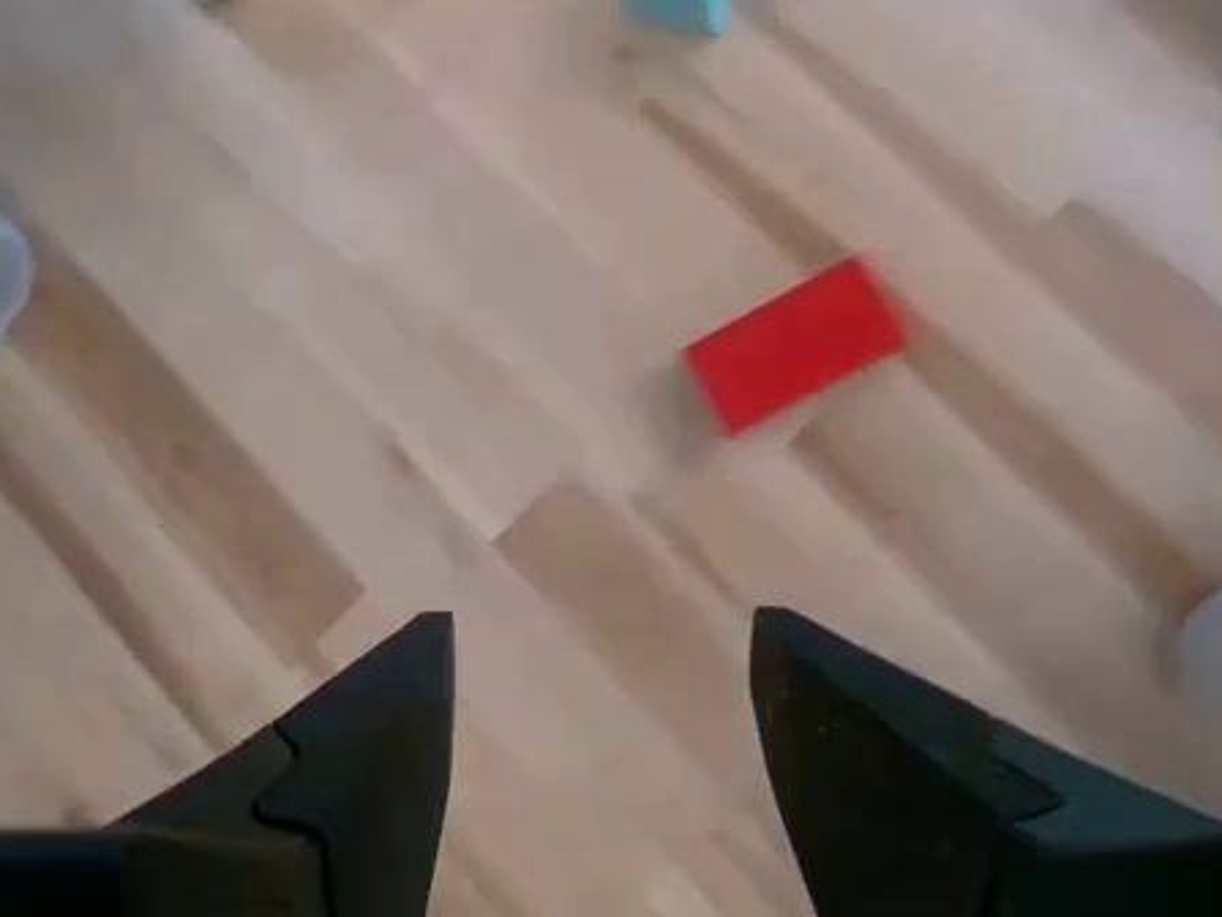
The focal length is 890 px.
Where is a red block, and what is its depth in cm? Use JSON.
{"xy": [825, 328], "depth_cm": 26.7}
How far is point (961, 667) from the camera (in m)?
0.274
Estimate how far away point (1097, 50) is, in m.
0.265
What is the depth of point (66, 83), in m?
0.339
